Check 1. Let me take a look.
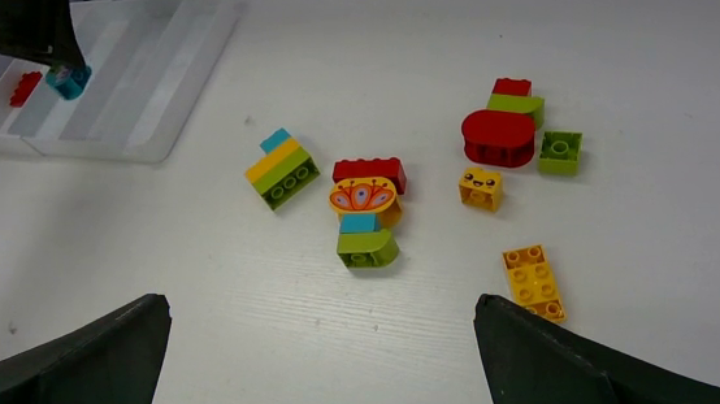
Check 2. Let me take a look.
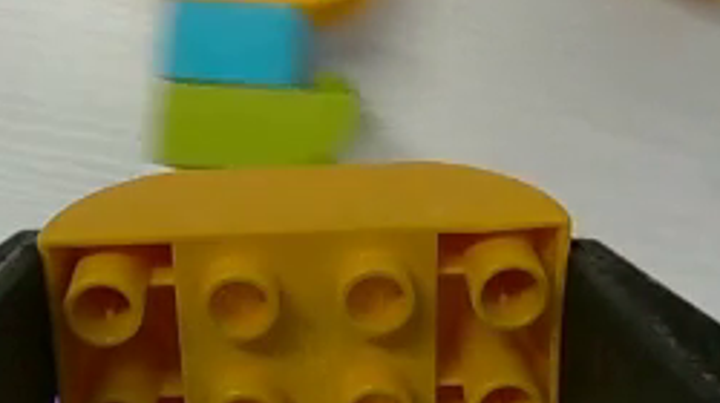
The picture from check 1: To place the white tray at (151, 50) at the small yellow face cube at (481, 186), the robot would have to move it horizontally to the right in the image.
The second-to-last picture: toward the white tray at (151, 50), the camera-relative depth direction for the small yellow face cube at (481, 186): farther
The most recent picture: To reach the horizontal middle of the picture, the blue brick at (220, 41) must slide right.
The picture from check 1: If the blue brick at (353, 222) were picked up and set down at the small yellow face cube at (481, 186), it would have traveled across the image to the right.
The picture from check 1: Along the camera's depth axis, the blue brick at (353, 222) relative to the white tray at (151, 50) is closer.
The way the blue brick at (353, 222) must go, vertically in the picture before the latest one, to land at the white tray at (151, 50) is up.
